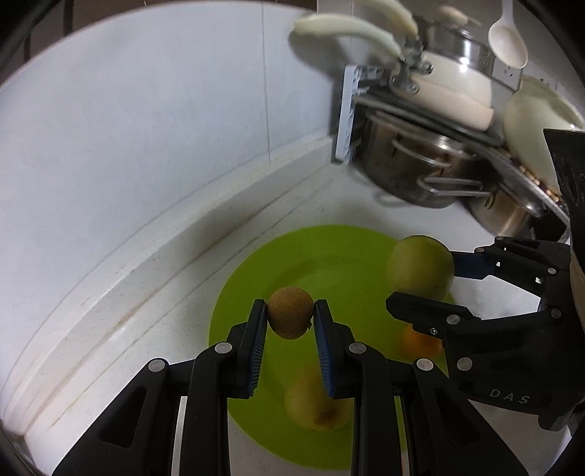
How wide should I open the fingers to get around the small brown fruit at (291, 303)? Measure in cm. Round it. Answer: I'd say 2 cm.
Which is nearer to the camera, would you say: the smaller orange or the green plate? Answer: That would be the smaller orange.
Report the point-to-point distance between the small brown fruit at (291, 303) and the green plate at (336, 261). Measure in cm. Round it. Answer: They're about 12 cm apart.
